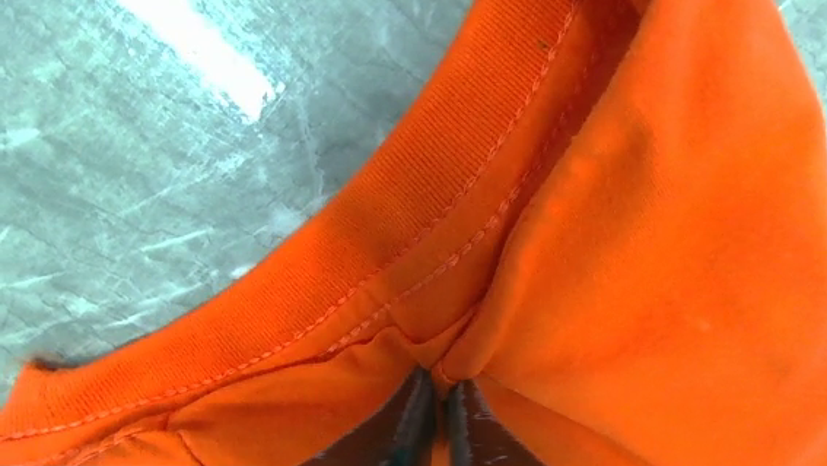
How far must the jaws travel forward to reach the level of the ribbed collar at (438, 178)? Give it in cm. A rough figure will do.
2 cm
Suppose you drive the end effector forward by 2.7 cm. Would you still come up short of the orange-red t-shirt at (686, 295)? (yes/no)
no
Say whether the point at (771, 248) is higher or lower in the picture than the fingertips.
higher
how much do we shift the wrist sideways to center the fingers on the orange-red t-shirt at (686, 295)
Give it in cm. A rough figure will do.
6 cm to the right
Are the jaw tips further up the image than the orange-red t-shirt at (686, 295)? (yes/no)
no
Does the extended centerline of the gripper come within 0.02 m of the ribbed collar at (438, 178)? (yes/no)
no
